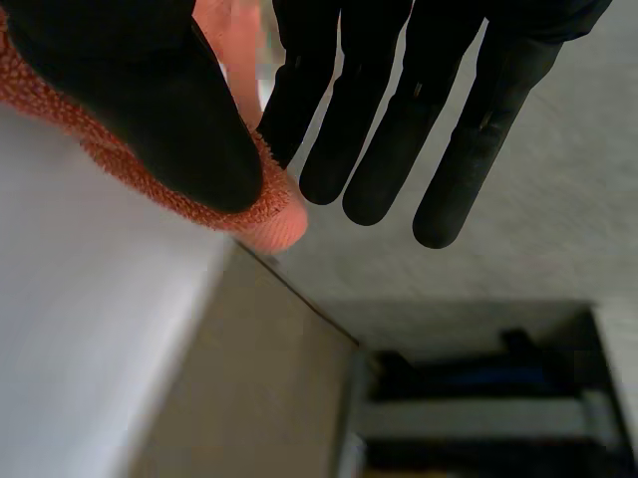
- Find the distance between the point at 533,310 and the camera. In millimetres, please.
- Roughly 1097 millimetres
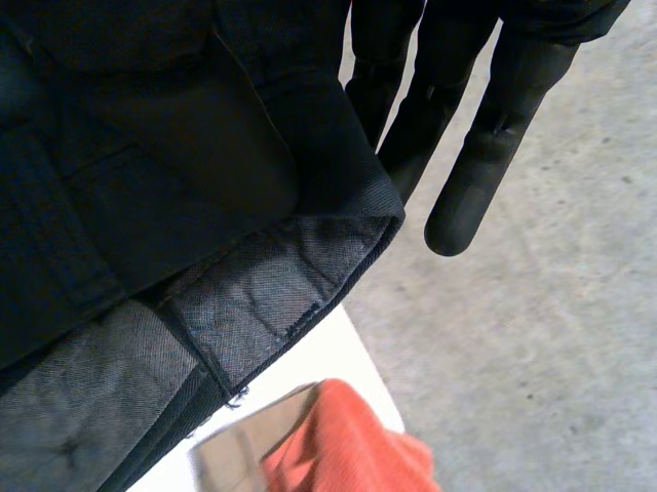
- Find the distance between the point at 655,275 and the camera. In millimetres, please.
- Roughly 523 millimetres
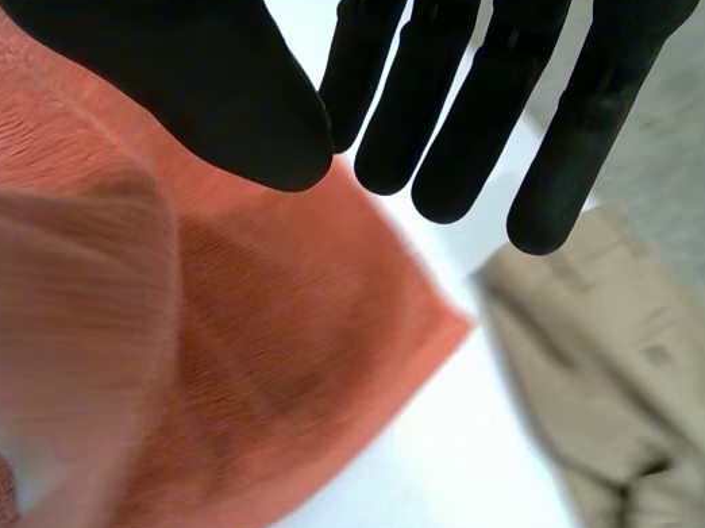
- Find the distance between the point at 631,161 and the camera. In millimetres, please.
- Roughly 637 millimetres
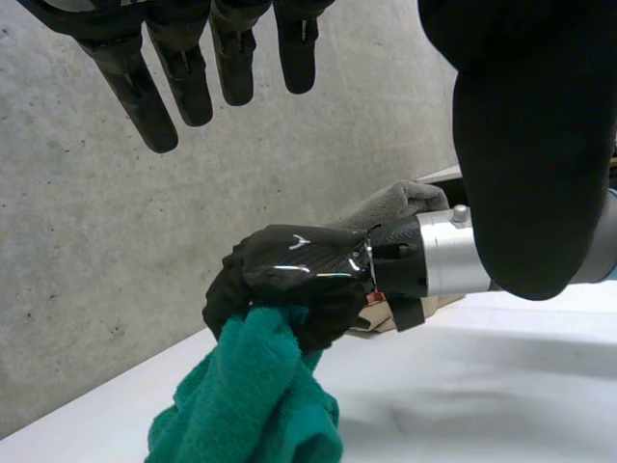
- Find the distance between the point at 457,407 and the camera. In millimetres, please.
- Roughly 373 millimetres
